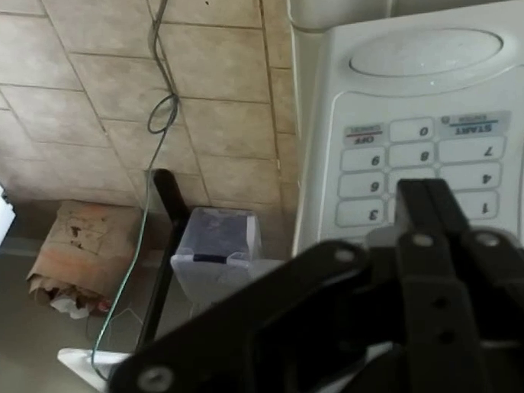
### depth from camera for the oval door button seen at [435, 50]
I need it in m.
0.239 meters.

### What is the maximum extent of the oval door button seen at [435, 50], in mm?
63 millimeters.

